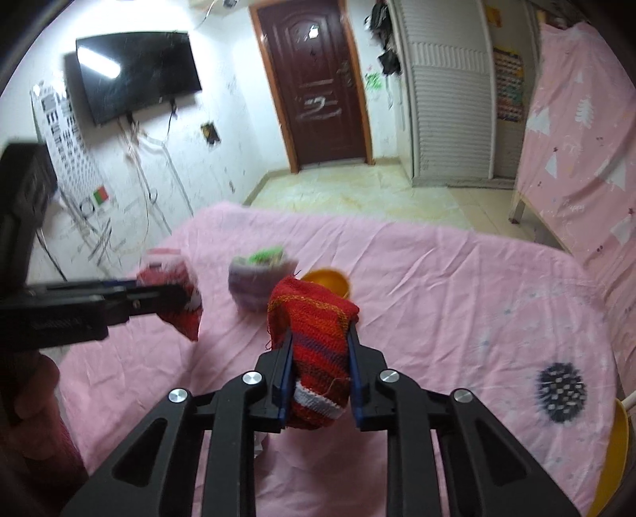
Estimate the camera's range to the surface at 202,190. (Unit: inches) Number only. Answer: 57.9
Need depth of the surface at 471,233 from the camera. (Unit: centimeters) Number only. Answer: 21.9
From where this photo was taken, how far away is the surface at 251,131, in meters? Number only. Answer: 2.119
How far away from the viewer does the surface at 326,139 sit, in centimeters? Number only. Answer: 226.3
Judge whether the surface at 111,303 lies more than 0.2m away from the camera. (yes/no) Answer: no
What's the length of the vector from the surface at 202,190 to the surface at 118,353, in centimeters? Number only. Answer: 154.8
